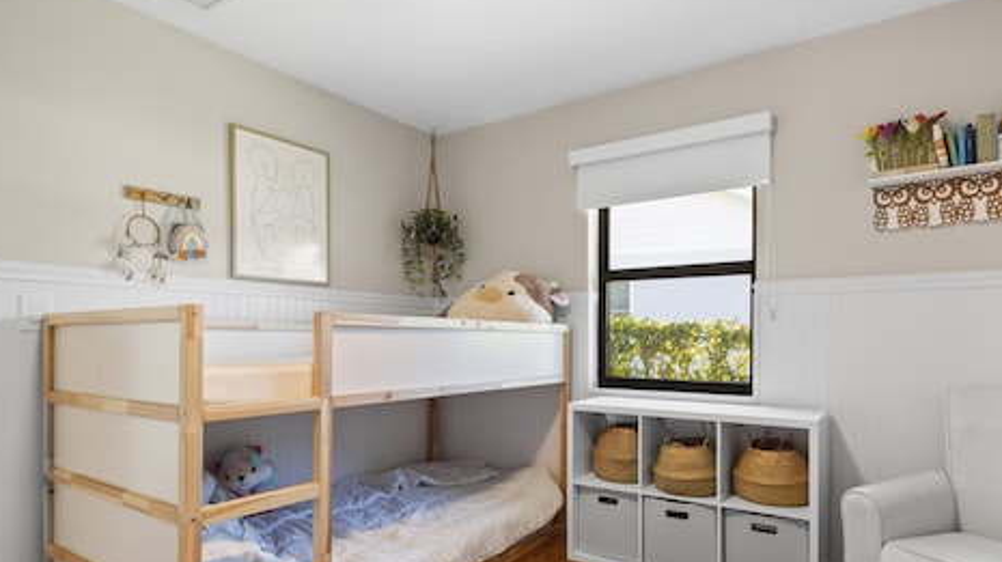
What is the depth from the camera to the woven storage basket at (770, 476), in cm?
233.0
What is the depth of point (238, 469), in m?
2.430
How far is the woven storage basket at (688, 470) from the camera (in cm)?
249.2
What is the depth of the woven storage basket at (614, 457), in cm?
269.1
